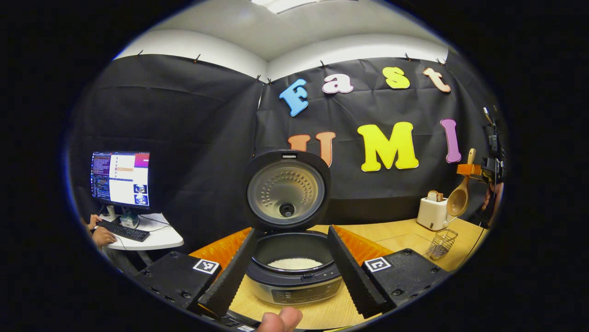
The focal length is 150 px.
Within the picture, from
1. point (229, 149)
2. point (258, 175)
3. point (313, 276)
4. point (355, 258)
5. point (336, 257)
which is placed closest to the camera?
point (355, 258)

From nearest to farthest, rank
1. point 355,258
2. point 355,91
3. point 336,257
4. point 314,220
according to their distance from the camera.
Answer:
point 355,258
point 336,257
point 314,220
point 355,91

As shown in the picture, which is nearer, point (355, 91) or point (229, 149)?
point (355, 91)

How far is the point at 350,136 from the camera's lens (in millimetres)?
795

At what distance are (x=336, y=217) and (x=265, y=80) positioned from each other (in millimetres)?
1459

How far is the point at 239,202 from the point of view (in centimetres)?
99.3

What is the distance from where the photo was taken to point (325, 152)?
0.875 meters

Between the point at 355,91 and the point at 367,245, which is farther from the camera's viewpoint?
the point at 355,91

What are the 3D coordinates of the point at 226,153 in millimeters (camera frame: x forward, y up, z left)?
(943, 110, 469)

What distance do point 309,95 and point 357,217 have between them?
0.991m

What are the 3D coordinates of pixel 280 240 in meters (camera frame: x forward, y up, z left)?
(0.361, -0.231, 0.034)

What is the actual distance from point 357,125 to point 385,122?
170 mm

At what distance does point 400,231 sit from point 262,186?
69.5 cm

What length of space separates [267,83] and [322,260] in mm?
1516

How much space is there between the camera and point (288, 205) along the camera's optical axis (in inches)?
14.83

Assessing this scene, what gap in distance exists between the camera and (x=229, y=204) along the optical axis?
0.938 m

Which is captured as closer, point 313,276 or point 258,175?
point 313,276

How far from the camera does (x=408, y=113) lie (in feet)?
1.941

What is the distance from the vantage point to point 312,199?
1.282 feet

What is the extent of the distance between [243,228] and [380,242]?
921 mm

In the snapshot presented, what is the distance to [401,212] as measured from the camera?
0.641 meters

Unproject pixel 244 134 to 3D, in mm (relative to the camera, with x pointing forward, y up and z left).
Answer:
(1048, 284, 375)

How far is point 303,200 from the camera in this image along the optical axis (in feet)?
1.274
